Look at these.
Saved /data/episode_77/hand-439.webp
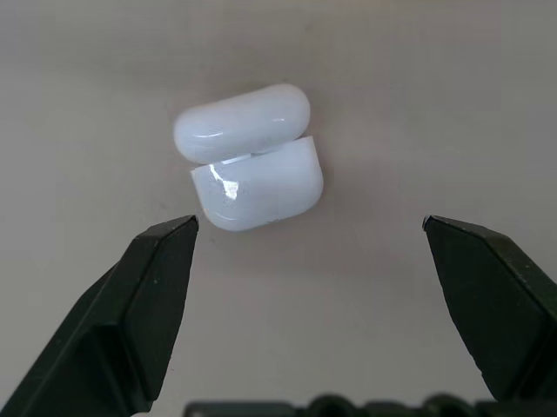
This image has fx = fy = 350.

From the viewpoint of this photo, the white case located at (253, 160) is 12.3 cm away.
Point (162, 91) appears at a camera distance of 13.4 cm.
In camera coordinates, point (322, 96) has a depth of 13.8 cm.
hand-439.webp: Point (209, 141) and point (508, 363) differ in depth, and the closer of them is point (508, 363).
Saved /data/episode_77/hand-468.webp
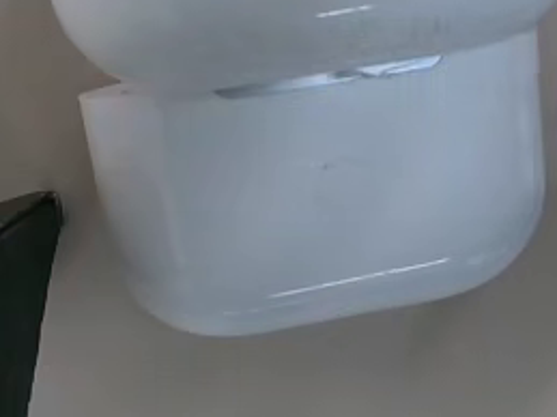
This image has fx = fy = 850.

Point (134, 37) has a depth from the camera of 7.3 cm.
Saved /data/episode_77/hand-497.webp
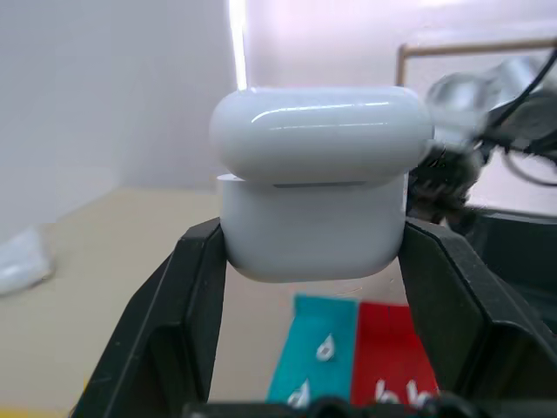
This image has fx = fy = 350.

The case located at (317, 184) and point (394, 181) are 1.9 cm apart.
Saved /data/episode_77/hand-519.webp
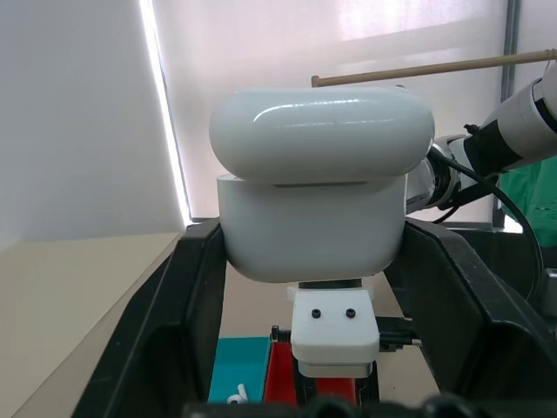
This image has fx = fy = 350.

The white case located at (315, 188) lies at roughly 8.6 cm from the camera.
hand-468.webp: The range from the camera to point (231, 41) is 7.5 cm.
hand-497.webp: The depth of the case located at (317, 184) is 8.2 cm.
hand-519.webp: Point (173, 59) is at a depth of 97.4 cm.
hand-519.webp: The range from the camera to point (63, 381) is 34.6 cm.
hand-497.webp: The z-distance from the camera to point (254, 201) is 8.5 cm.
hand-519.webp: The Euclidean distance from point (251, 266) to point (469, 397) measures 5.6 cm.
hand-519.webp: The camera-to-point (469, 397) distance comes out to 6.7 cm.
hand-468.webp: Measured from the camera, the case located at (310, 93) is 8.0 cm away.
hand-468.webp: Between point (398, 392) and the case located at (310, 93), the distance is 3.9 cm.
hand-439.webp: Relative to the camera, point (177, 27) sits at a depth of 13.1 cm.
